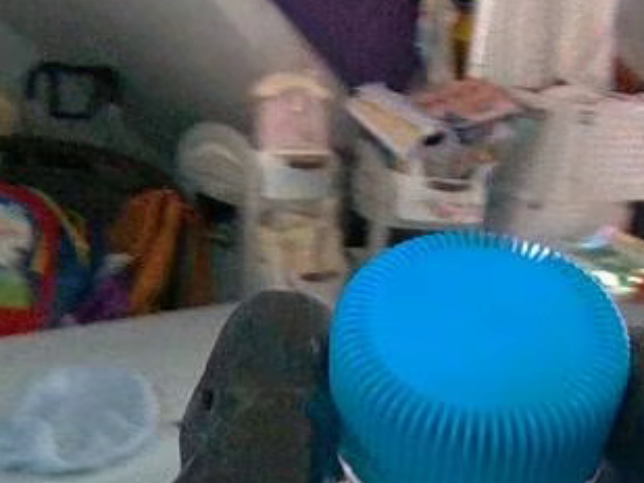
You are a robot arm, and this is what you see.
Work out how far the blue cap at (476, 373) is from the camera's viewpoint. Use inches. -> Around 3.0 in.
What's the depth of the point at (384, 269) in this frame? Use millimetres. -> Around 89 mm.
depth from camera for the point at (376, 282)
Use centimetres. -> Around 8.8 cm.
